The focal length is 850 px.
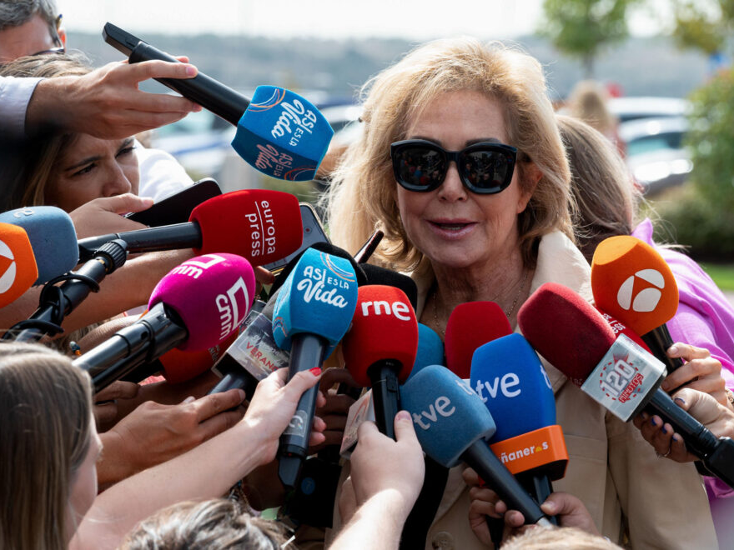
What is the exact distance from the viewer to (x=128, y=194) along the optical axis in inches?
85.8

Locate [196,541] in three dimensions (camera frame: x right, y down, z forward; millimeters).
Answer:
(-277, 433, 1383)

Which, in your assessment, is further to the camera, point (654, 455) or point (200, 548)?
point (654, 455)

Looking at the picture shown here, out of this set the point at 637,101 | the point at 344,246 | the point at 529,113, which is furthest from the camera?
the point at 637,101

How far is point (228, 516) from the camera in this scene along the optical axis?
147cm

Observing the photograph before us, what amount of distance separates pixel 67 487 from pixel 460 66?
64.0 inches

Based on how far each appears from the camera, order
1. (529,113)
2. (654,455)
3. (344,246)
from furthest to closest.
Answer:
(344,246) → (529,113) → (654,455)

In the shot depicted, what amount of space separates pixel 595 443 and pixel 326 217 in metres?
1.83

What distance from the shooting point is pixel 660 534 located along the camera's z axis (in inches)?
77.2

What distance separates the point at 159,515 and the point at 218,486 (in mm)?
225

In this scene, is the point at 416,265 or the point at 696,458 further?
the point at 416,265

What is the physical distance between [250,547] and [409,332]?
2.18ft

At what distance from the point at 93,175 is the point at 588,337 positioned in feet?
5.35

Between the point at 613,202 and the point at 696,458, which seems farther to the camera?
the point at 613,202

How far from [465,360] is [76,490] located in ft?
3.22

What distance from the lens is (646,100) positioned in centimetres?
2212

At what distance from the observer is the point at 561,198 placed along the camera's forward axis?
8.39ft

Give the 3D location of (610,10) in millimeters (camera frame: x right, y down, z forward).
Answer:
(8476, -9201, 29587)

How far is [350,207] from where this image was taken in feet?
9.51

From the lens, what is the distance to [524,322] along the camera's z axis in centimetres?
196

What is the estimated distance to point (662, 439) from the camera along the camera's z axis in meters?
1.84

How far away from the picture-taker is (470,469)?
200 centimetres

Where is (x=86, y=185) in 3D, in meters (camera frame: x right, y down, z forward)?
(-0.87, -0.28, 2.65)
